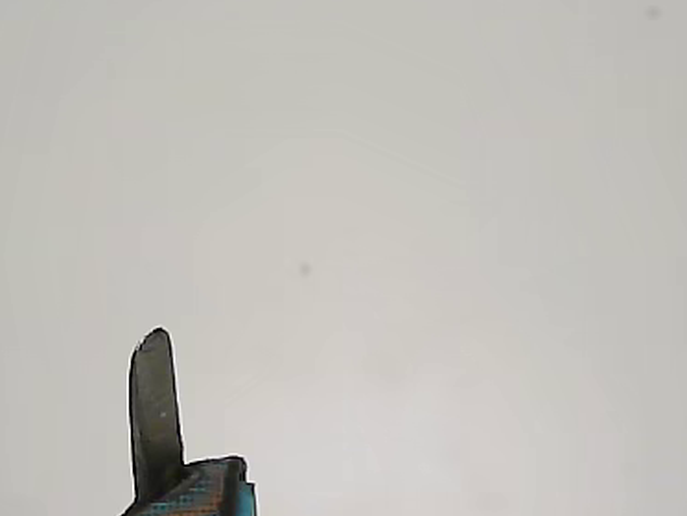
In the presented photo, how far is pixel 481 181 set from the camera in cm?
31.6

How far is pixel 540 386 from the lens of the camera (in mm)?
293

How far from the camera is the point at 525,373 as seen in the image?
295mm

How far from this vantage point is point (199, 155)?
12.74 inches

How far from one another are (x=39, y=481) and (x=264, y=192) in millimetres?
91

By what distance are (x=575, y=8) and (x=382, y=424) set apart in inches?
5.03

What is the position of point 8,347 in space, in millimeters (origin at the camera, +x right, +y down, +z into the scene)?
(-83, 22, 304)

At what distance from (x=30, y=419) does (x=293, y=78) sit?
0.112 meters

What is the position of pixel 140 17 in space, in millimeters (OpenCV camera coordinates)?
(-56, -66, 343)

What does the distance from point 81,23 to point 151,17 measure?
0.020m

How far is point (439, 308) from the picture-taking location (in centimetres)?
30.3

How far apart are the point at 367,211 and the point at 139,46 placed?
0.264 ft

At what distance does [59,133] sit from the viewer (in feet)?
1.078

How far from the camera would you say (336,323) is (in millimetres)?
302

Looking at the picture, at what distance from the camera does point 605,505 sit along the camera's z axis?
0.280 meters

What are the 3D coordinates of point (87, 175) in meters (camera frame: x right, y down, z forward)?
(-0.066, -0.021, 0.323)

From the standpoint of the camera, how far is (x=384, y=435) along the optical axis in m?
0.290

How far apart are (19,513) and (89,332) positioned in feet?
0.158
